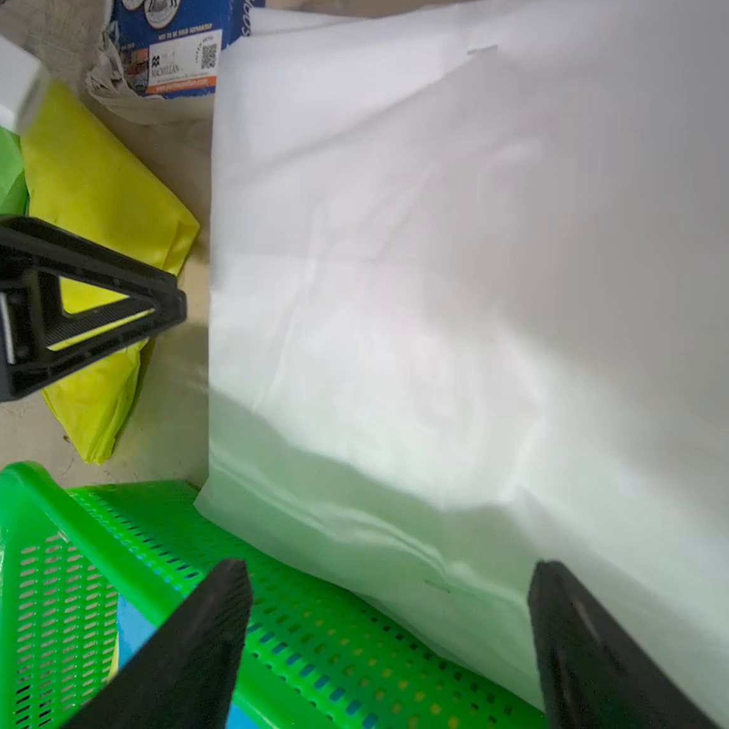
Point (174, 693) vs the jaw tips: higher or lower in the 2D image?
In the 2D image, point (174, 693) appears lower than the jaw tips.
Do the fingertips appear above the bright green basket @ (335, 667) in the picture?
Yes.
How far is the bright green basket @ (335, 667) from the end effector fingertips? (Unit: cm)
About 10 cm straight-line.
